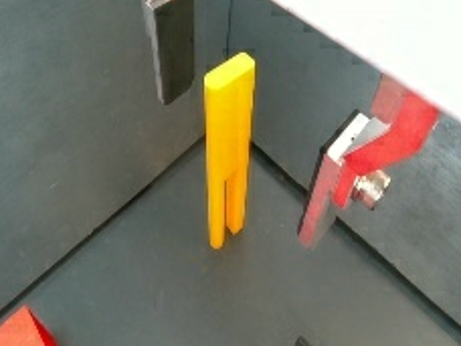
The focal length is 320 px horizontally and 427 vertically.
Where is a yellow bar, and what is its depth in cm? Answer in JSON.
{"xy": [227, 150], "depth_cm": 24.9}
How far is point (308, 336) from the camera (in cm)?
28.8
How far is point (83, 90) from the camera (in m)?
0.320
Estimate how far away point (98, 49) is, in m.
0.325
